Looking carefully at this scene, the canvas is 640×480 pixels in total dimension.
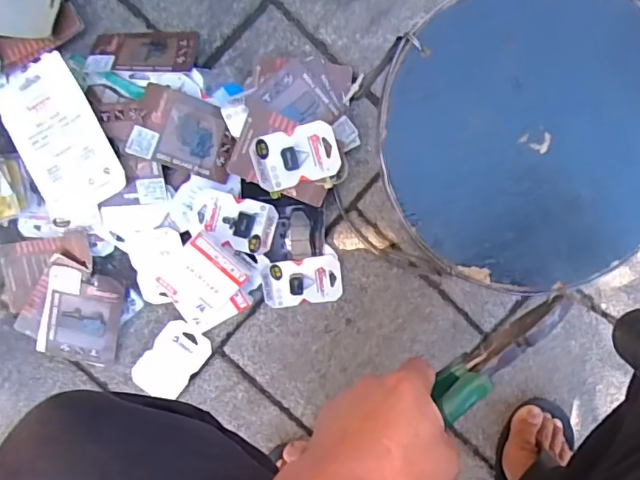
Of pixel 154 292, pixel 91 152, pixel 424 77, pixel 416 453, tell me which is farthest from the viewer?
pixel 154 292

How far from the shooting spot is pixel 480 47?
0.368 m

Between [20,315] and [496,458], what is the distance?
2.070ft

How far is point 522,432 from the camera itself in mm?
651

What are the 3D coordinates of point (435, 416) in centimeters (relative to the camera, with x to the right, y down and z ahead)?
(8.1, 12.3, 35.6)

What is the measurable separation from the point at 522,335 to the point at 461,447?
1.244 ft

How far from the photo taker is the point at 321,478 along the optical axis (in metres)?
0.306

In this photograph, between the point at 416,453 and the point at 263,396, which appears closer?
the point at 416,453

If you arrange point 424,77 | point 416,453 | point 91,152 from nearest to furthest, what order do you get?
point 416,453 → point 424,77 → point 91,152

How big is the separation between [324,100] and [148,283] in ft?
1.019

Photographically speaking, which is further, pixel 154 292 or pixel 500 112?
pixel 154 292

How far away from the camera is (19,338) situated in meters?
0.643

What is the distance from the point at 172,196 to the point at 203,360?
0.211m

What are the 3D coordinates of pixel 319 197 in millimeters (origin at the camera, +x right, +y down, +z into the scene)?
(-1, -51, 613)

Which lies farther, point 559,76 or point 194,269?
point 194,269

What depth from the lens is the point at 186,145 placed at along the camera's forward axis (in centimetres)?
58.9

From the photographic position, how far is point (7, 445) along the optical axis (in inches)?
13.13

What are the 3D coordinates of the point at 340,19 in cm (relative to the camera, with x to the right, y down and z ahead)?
(2.6, -27.3, 63.8)

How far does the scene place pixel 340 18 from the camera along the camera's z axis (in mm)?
638

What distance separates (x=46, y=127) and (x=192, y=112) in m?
0.161

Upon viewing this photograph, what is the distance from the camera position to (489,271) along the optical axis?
383 millimetres

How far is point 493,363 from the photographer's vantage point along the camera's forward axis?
1.220 ft

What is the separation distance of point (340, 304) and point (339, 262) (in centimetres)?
5.8
